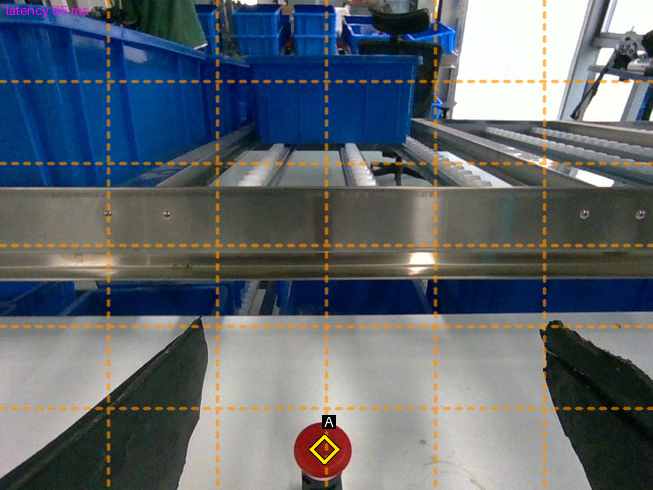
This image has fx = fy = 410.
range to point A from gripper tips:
20.0 centimetres
